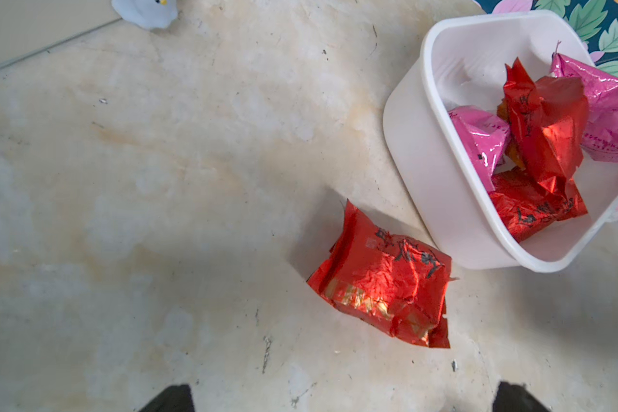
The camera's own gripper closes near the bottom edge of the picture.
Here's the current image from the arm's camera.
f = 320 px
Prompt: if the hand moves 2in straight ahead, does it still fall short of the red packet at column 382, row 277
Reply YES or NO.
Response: YES.

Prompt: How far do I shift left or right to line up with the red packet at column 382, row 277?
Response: Right by 0.6in.

